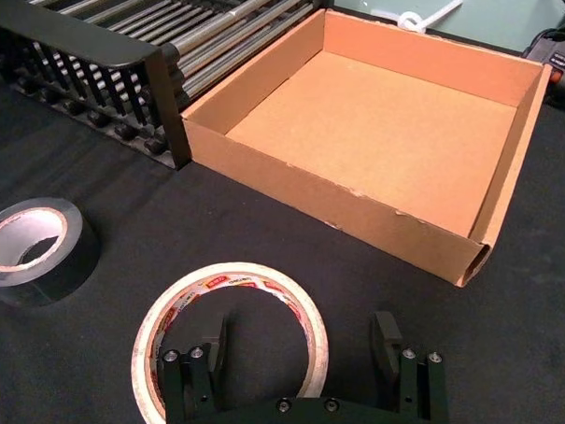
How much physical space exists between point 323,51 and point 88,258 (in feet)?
0.960

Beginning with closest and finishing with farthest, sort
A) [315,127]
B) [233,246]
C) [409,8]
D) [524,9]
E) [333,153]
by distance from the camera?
[233,246] → [333,153] → [315,127] → [524,9] → [409,8]

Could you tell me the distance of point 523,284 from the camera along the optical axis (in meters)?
0.200

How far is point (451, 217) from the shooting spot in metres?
0.231

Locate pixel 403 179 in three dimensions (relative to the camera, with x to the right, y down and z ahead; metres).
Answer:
(0.084, -0.022, 0.254)

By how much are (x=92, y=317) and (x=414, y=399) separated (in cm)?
16.2

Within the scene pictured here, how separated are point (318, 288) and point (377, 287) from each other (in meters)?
0.032

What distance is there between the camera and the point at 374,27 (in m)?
0.331

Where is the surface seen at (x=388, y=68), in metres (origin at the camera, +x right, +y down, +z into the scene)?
(0.100, -0.136, 0.347)

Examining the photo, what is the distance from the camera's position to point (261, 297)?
0.201m

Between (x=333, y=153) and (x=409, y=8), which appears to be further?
(x=409, y=8)

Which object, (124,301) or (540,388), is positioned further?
(124,301)

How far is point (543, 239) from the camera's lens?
21.9 cm

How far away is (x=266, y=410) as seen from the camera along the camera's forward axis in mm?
117

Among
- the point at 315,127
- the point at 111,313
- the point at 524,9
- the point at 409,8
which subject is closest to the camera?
the point at 111,313

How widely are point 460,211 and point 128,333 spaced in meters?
0.209

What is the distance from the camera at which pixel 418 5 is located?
397 millimetres

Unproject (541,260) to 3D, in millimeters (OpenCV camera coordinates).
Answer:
(151, 28, 210)

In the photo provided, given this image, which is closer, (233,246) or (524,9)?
(233,246)

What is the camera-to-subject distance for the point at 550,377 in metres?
0.169

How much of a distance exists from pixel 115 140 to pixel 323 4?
231 mm

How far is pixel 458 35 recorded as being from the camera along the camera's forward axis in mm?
393

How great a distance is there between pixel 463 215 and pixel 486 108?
5.06 inches
